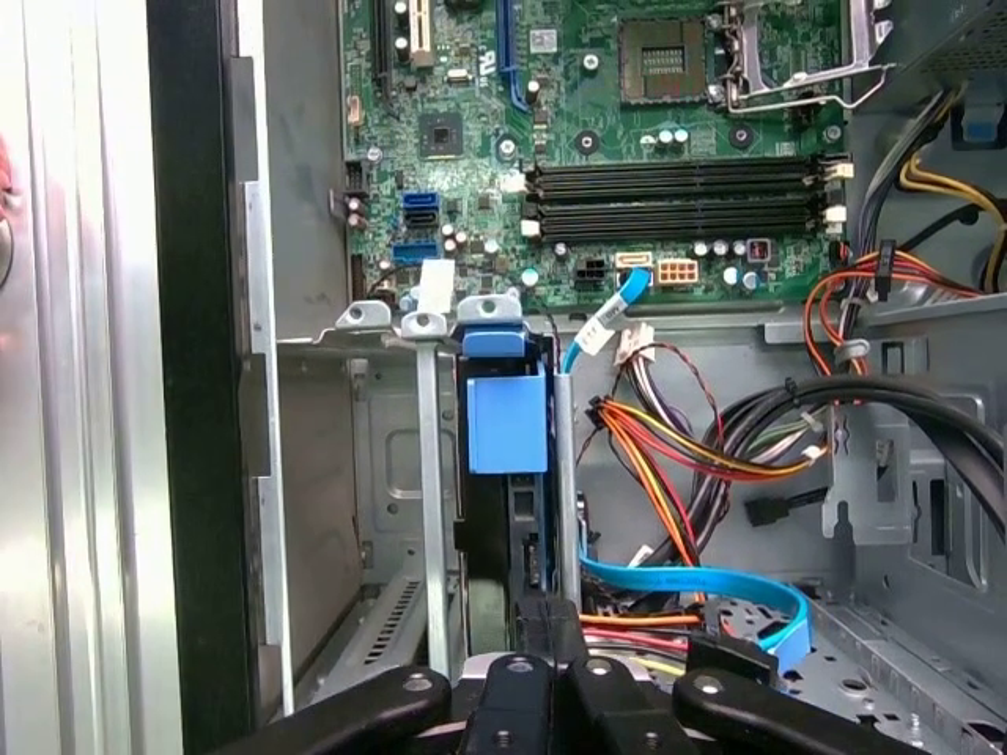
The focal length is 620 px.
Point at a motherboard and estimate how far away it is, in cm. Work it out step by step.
Location: (551, 145)
Endpoints: (346, 155), (839, 155)
Size in the image = 839 - 346 = 493 px
Physical size: about 23.8 cm
Depth = focal length * physical size / size in the image = 620 * 23.8 / 493 = 29.9 cm
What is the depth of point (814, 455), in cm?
25.8
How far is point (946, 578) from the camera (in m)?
0.24
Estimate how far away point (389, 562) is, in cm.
32.7
